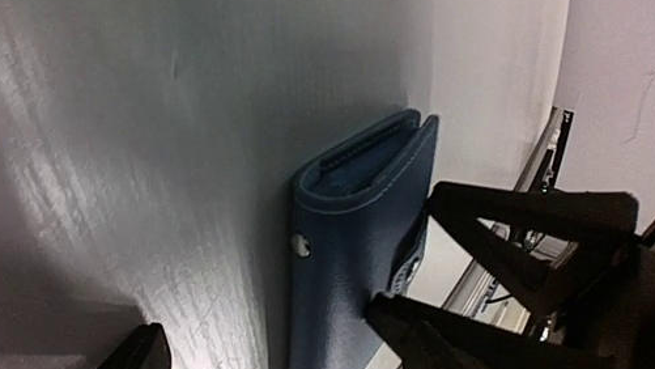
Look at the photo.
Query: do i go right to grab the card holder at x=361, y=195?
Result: yes
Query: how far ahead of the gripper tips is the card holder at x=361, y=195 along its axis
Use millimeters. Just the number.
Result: 29
